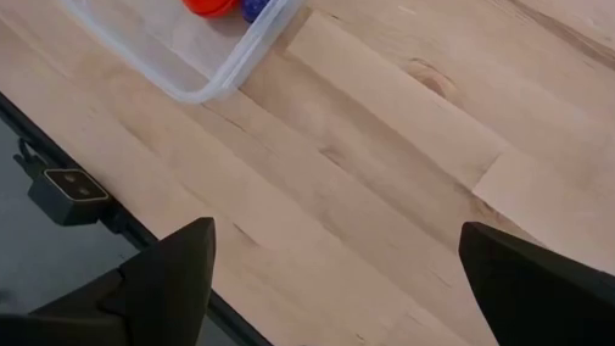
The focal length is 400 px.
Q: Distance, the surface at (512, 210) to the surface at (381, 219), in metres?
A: 0.096 m
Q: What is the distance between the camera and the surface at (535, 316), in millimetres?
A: 82 mm
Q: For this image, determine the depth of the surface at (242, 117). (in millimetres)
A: 342 mm
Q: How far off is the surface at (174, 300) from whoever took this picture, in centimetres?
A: 7.7 cm
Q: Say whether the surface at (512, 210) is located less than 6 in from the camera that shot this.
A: no
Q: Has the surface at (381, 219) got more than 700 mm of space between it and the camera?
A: no
